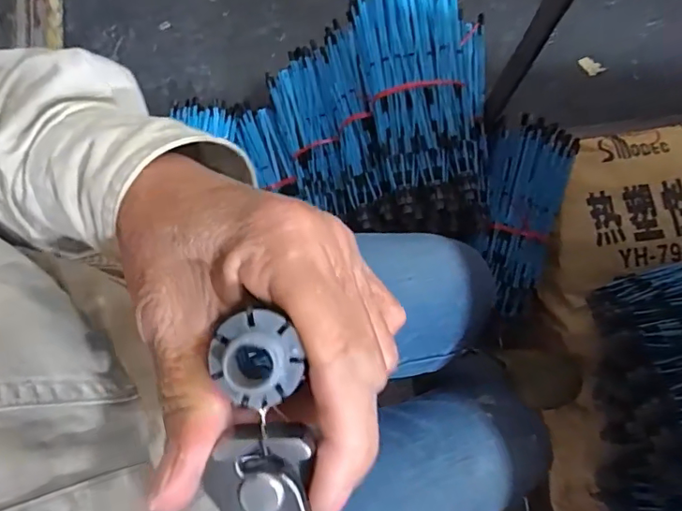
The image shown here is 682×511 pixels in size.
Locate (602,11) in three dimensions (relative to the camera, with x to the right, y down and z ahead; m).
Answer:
(0.524, -0.488, 1.056)

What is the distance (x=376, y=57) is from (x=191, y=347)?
64.1 centimetres

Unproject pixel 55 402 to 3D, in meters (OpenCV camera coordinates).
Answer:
(-0.099, 0.051, 0.183)

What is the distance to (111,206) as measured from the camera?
0.587 ft

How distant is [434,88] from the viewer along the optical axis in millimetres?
680

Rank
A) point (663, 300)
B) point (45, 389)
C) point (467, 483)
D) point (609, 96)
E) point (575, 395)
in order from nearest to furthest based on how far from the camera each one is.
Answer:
1. point (45, 389)
2. point (467, 483)
3. point (663, 300)
4. point (575, 395)
5. point (609, 96)

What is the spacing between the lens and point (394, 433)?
0.450m

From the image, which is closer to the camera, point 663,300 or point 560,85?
point 663,300

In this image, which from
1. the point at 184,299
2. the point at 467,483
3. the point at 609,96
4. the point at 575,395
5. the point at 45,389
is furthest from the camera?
the point at 609,96

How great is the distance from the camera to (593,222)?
32.23 inches

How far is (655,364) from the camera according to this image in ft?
2.115

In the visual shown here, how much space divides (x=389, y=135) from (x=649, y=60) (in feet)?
2.147

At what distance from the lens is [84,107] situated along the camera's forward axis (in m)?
0.217

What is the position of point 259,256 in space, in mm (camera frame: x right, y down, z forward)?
(-22, 0, 142)

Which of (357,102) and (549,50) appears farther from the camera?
(549,50)

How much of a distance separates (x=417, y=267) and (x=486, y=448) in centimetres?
16.0

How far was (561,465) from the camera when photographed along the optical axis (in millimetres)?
806

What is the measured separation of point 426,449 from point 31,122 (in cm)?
36.5

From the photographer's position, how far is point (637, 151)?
32.78 inches

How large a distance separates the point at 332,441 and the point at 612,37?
116.2cm

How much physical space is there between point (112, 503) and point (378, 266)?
1.002 feet

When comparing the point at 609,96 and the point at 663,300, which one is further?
the point at 609,96

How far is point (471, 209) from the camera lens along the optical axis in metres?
0.766
